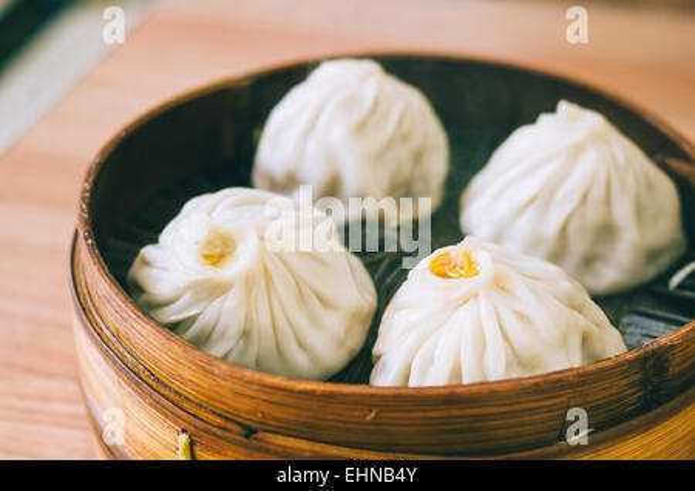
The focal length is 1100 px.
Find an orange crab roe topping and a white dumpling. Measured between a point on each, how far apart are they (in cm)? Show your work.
Orange crab roe topping: pixel (454, 264), depth ~ 26.4 cm
White dumpling: pixel (488, 320), depth ~ 25.9 cm
Difference in the image plane ~ 1.5 cm
Depth difference = 26.4 - 25.9 = 0.5 cm
Distance = sqrt(difference in the image plane**2 + depth difference**2) = sqrt(1.5**2 + 0.5**2) = 1.6 cm
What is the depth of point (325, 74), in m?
0.340
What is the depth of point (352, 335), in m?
0.279
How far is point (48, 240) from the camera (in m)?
0.362
